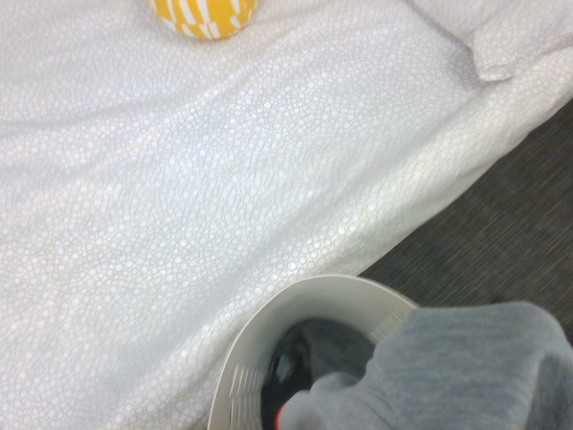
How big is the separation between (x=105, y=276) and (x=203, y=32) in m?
0.490

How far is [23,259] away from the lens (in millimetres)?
954

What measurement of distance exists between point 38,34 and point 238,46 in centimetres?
38.9

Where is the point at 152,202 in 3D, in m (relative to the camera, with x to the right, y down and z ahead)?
(-0.246, -0.012, 0.992)

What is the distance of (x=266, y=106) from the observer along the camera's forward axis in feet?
3.429

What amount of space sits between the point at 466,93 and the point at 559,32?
0.191 meters

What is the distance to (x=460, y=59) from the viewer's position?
1055mm

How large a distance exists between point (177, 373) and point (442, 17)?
80.5cm

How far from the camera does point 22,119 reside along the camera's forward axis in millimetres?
1028

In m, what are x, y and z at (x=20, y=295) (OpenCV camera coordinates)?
(-0.458, 0.146, 0.938)

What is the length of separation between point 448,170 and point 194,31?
54.1cm

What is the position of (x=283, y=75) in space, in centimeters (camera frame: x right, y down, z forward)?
(-0.8, -26.2, 106.2)

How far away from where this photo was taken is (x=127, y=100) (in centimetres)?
104.8

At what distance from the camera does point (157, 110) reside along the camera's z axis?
1.041 metres

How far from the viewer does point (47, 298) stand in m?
0.938

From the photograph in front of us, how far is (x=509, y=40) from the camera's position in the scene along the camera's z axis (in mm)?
908

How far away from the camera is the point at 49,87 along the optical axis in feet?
3.436

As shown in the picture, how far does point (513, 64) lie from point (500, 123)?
102mm
